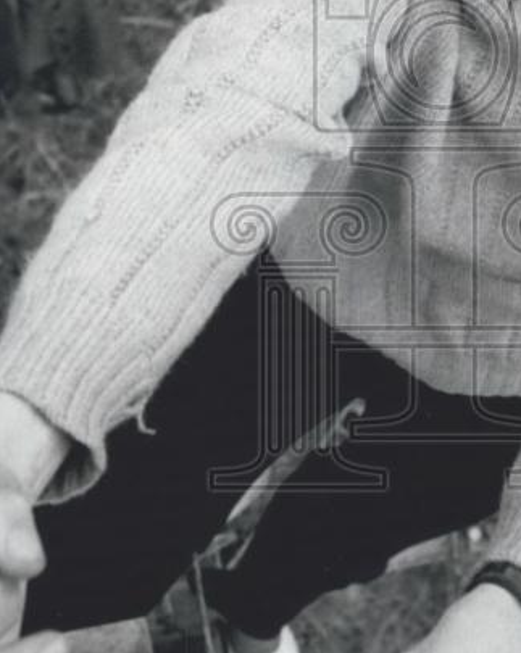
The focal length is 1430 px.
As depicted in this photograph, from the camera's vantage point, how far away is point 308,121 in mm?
1153

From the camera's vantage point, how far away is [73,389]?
1016 millimetres

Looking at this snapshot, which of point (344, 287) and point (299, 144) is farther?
point (344, 287)

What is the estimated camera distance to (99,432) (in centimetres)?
102

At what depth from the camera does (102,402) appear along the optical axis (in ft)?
3.37

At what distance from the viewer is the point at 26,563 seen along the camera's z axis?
2.86 feet

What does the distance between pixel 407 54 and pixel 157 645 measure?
0.73 metres

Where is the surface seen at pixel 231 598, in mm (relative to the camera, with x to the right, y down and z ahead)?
(-37, 347, 1858)

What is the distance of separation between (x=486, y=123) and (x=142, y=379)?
0.42 metres

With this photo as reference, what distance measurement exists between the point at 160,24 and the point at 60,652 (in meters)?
1.68

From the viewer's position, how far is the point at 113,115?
2361mm

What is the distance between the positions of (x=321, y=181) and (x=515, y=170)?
7.7 inches

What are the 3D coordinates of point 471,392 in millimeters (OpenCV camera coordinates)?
(223, 69, 1514)

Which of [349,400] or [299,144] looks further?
[349,400]

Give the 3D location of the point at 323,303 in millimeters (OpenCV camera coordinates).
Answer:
(66, -24, 1502)

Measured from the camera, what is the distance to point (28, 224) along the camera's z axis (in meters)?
2.33

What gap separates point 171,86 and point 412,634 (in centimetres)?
128

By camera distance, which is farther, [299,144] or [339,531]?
[339,531]

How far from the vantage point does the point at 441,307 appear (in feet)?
4.72

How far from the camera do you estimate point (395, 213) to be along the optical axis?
139 centimetres

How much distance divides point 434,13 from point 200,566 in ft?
2.92
